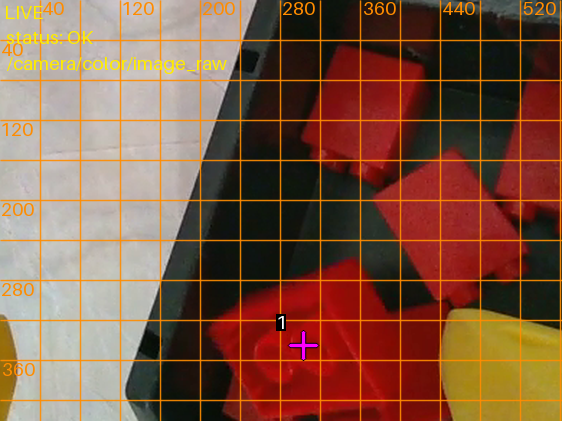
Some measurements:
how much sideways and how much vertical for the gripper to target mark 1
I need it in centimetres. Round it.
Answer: Right by 2 cm; down by 5 cm
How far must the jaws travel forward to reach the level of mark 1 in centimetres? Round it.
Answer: 4 cm
